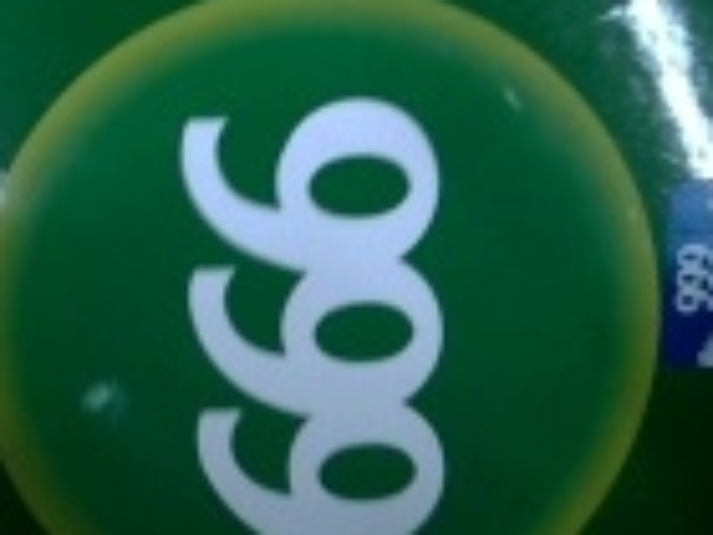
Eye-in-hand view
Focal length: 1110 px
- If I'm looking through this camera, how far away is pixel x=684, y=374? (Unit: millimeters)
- Around 96 mm.
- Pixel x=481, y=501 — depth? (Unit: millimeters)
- The camera is 104 mm from pixel x=481, y=501.
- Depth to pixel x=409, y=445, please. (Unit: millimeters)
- Estimated at 90 mm.
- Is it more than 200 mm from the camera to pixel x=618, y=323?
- no
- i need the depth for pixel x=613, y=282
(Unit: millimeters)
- About 103 mm from the camera.
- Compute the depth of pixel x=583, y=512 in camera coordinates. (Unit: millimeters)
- Depth: 107 mm.
